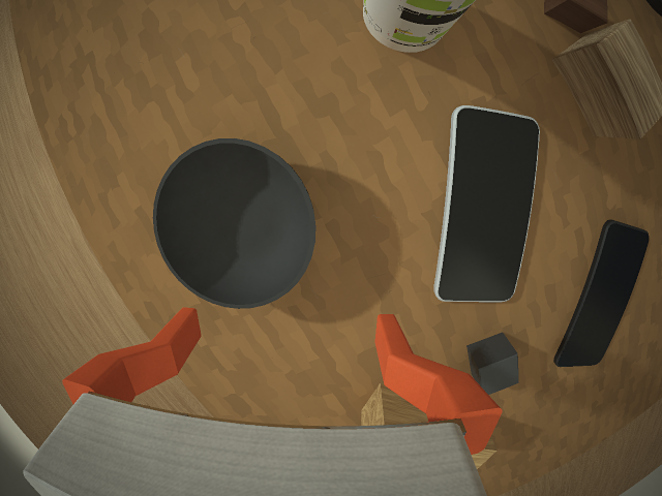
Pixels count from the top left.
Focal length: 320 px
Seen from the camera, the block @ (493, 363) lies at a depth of 0.219 m.
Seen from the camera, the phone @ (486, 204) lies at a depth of 0.208 m.
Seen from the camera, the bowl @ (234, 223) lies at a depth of 0.227 m.
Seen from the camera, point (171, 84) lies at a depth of 0.200 m.
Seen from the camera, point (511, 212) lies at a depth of 0.208 m.
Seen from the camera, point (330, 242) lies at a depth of 0.232 m.
